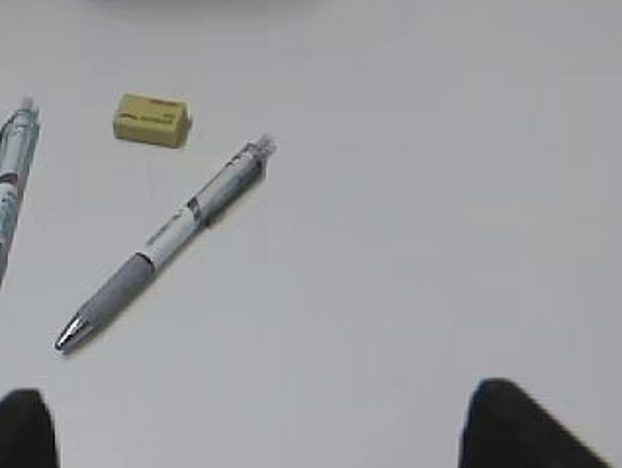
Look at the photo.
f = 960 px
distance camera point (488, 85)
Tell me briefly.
Roughly 49.4 centimetres.
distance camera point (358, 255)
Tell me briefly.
Roughly 42.4 centimetres.
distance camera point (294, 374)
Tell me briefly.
Roughly 38.4 centimetres.
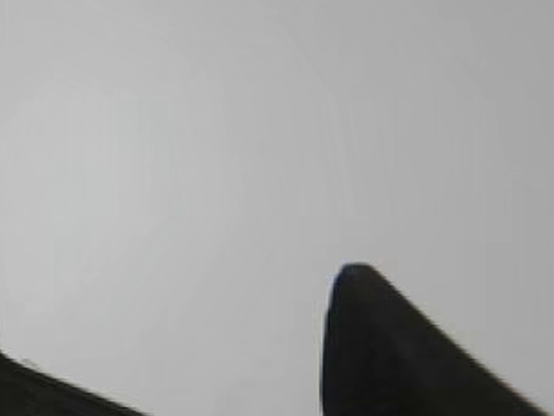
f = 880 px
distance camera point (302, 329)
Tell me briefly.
Roughly 32.3 centimetres.
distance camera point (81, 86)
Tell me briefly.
Roughly 35.2 centimetres.
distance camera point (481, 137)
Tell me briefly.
Roughly 35.9 centimetres.
